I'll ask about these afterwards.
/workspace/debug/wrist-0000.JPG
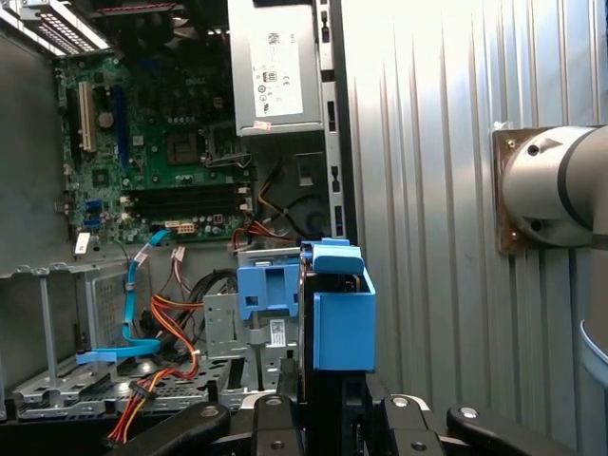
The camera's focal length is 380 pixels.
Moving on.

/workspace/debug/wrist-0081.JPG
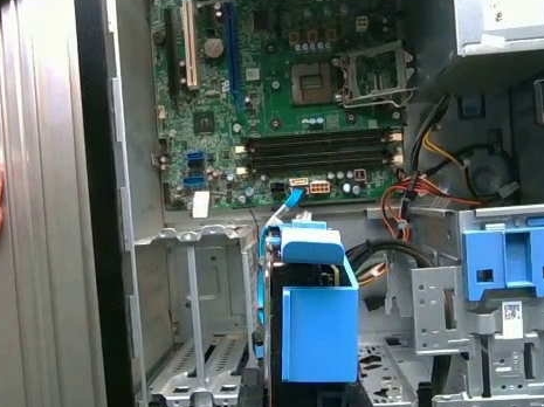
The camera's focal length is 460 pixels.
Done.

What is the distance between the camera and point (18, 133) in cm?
49.9cm
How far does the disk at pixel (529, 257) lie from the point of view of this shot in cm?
30.2cm
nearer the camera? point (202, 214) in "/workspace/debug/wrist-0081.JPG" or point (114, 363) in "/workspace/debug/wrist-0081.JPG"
point (114, 363) in "/workspace/debug/wrist-0081.JPG"
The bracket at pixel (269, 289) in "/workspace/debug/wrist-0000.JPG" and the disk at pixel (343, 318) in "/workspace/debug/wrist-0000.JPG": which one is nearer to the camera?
the disk
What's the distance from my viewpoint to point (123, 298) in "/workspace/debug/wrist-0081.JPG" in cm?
31.5cm
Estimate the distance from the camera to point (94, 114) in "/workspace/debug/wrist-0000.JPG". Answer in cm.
47.5cm
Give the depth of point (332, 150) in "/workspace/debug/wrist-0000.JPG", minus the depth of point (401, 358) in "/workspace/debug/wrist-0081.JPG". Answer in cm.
-9.1cm
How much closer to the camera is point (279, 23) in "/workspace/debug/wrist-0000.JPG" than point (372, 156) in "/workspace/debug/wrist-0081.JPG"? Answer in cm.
11.4cm
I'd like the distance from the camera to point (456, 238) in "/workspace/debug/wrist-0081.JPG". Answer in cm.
31.7cm
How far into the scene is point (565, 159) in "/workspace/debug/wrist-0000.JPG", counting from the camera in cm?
39.8cm
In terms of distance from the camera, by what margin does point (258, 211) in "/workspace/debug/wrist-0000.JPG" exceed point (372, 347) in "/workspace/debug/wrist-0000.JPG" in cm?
35.9cm
